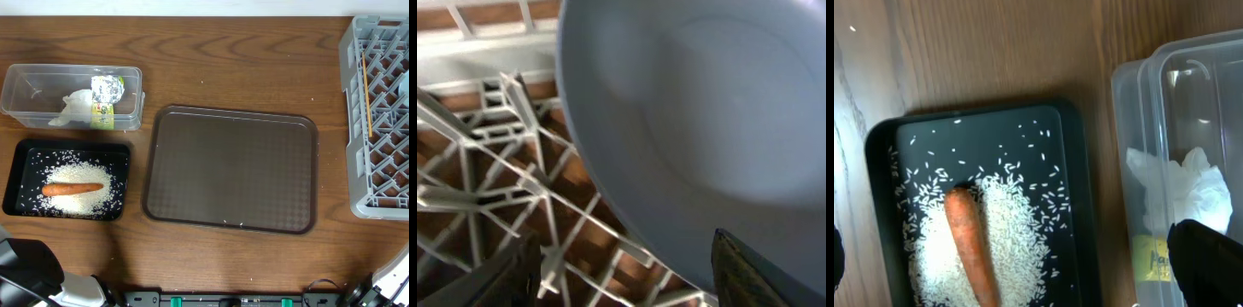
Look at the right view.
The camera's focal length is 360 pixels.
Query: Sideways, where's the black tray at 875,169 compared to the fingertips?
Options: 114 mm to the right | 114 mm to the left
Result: 114 mm to the left
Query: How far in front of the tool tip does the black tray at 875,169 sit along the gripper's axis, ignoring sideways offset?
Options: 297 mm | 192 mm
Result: 192 mm
